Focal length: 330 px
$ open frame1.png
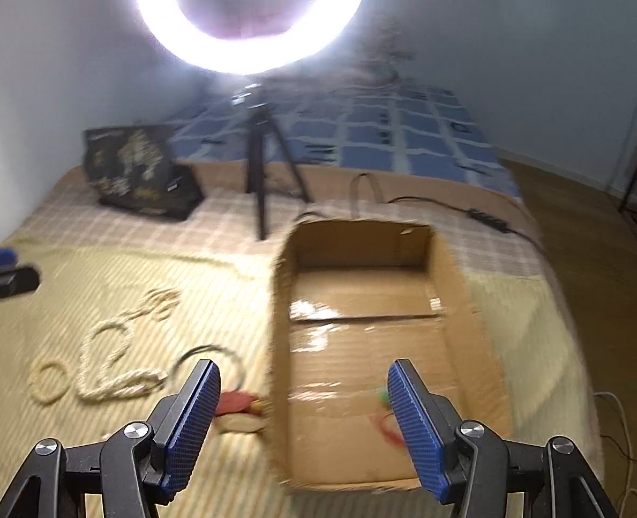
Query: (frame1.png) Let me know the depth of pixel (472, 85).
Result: around 131.3 centimeters
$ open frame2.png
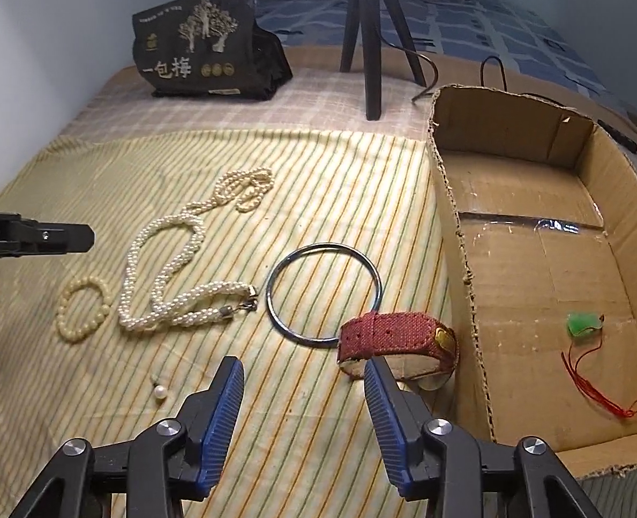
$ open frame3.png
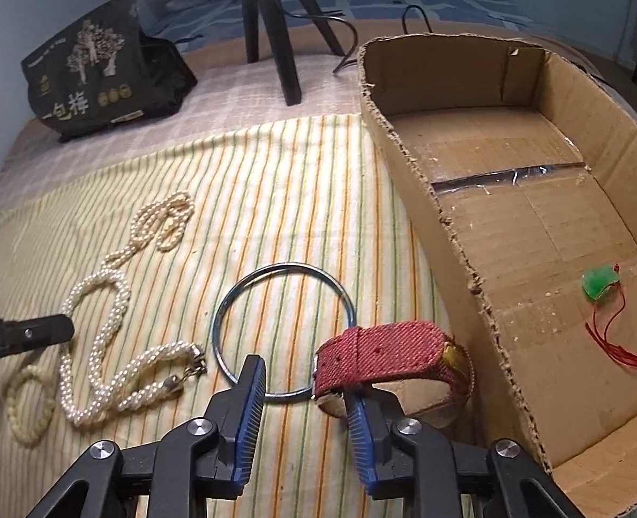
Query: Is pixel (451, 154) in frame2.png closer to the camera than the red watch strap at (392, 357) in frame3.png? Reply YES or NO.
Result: NO
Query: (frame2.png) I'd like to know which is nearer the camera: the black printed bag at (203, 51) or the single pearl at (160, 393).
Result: the single pearl
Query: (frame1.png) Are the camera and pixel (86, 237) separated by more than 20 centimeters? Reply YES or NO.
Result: YES
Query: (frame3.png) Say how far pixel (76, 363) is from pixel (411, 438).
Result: around 19.7 centimeters
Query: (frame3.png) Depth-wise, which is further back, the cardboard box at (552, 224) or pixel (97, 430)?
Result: the cardboard box at (552, 224)
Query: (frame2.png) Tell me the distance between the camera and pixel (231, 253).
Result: around 22.5 centimeters
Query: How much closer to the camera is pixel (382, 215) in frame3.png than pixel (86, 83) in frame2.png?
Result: 27.7 centimeters
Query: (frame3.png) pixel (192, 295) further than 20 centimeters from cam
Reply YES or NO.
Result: NO
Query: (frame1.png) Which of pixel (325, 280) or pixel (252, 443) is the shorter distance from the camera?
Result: pixel (252, 443)
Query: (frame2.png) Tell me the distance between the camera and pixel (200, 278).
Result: around 21.5 centimeters
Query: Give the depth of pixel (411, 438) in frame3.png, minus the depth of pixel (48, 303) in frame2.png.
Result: -14.9 centimeters
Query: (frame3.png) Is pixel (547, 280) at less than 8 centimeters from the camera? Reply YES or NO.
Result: NO
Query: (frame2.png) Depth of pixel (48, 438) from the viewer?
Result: around 15.3 centimeters
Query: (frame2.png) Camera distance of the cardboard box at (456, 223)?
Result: around 14.0 centimeters
